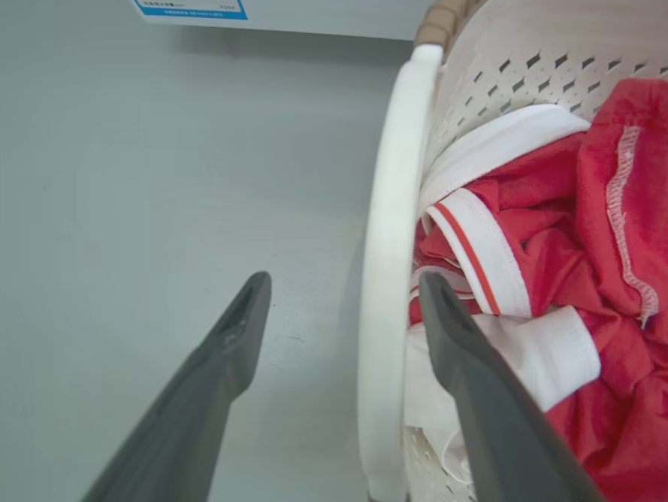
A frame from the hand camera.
Prompt: Seen from the camera, which is farther off, the surface at (x=22, y=235) or the surface at (x=429, y=442)?
Response: The surface at (x=22, y=235).

Prompt: Need the closer of the surface at (x=501, y=125) and the surface at (x=614, y=272) to the camera.
Response: The surface at (x=614, y=272).

Prompt: quick check: the surface at (x=606, y=144) or the surface at (x=229, y=287) closer to cam?
Response: The surface at (x=606, y=144).

Prompt: Depth estimate for the surface at (x=509, y=155), please.
Response: 0.16 m.

